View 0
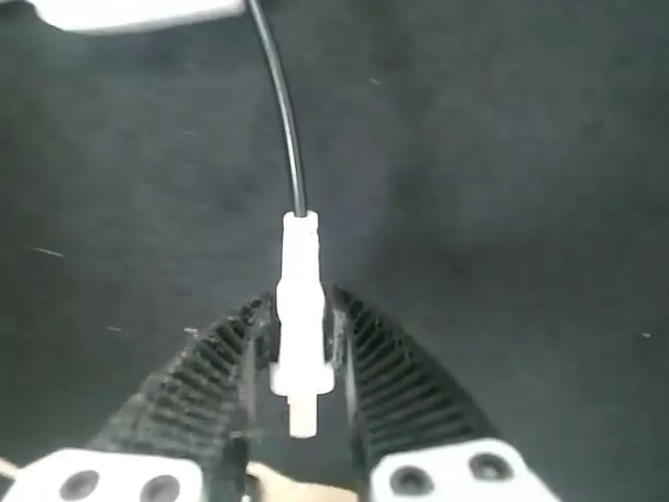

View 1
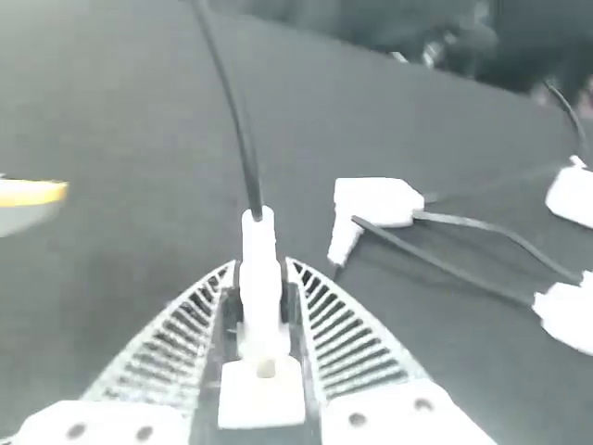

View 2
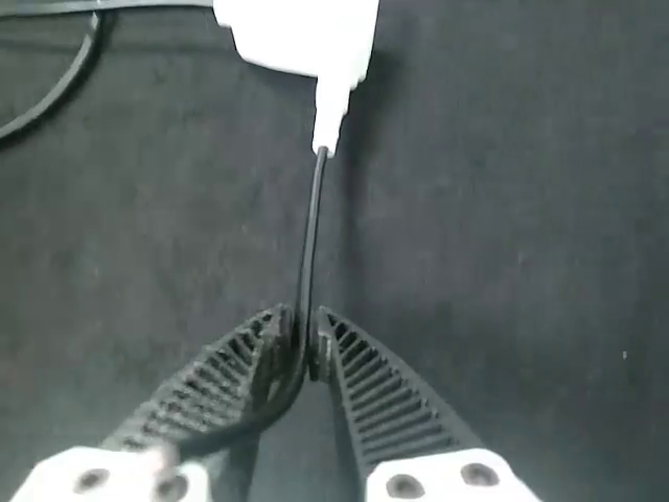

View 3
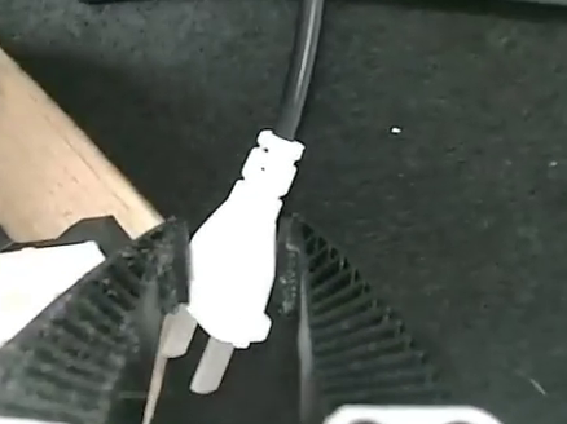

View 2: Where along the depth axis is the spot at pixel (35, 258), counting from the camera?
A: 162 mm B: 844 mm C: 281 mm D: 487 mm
A
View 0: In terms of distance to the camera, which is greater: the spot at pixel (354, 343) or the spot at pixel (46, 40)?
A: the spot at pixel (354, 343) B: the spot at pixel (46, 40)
B
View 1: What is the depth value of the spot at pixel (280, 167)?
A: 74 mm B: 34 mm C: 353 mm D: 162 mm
C
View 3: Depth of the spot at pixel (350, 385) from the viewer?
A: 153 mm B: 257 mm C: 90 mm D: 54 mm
C
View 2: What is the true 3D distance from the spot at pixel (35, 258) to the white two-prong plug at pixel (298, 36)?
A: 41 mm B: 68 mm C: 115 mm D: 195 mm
C
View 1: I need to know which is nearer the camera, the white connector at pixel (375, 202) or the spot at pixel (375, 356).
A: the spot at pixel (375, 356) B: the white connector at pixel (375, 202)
A
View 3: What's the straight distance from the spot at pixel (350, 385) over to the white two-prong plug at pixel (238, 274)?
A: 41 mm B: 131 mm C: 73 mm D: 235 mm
A
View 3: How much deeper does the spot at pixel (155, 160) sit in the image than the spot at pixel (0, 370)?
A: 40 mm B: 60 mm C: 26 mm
A
